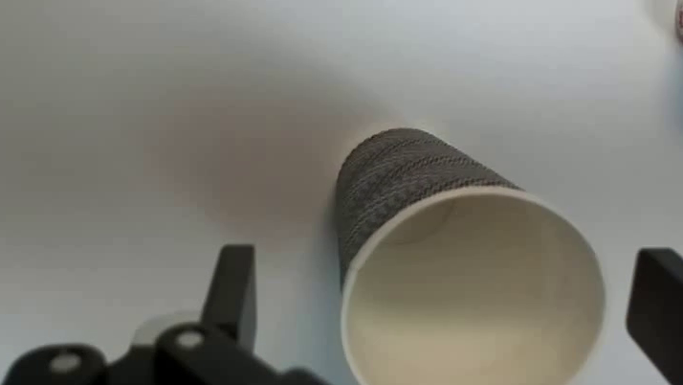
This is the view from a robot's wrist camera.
The spot at [426, 4] or the cup at [411, 178], farther from camera?
1. the cup at [411, 178]
2. the spot at [426, 4]
2. the spot at [426, 4]
The spot at [11, 181] or the spot at [659, 380], farther from camera?
1. the spot at [11, 181]
2. the spot at [659, 380]
2. the spot at [659, 380]
For this image, determine the depth of the spot at [210, 222].
1. 0.162 meters
2. 0.350 meters
2. 0.350 meters
What distance is the spot at [613, 174] from the camera at?
1. 0.192 meters
2. 0.369 meters
2. 0.369 meters
The spot at [331, 328] — depth?
1. 0.378 meters
2. 1.102 meters
3. 0.645 meters
1. 0.378 meters
Find the depth of the spot at [548, 68].
1. 1.370 meters
2. 0.688 meters
3. 0.346 meters
3. 0.346 meters
